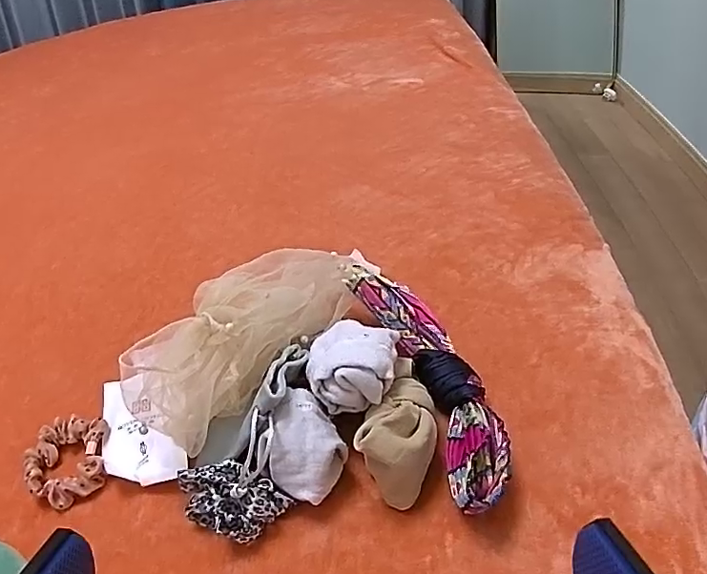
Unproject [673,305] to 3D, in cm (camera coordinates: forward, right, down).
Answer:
(115.4, 70.0, 2.4)

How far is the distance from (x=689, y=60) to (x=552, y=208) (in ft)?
4.595

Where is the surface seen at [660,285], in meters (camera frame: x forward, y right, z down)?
(1.205, 0.695, -0.019)

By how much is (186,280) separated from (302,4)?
1086 millimetres

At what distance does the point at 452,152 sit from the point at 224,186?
0.268 metres

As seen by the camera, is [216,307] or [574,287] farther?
[574,287]

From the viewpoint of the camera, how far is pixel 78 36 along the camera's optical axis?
1.475 meters

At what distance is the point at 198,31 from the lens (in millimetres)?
1249

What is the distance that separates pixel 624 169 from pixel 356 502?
1.584 m

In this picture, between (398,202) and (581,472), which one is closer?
(581,472)

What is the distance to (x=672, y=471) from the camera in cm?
33.8

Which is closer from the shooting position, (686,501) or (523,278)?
(686,501)

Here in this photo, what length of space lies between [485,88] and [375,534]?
70.5 cm

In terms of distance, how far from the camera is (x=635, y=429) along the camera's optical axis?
36.6 centimetres

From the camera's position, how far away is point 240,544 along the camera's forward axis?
0.321 m

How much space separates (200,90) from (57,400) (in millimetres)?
658

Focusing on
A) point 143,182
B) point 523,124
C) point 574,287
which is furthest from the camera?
point 523,124

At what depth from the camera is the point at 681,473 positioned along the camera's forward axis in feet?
1.103

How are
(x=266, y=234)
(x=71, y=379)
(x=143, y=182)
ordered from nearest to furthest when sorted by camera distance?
(x=71, y=379)
(x=266, y=234)
(x=143, y=182)

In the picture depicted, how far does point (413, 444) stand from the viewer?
0.321 meters

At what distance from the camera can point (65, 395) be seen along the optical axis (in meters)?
0.427

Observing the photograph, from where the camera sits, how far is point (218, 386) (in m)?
0.356

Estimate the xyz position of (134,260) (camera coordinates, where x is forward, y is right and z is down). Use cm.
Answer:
(56.2, -21.9, -3.0)
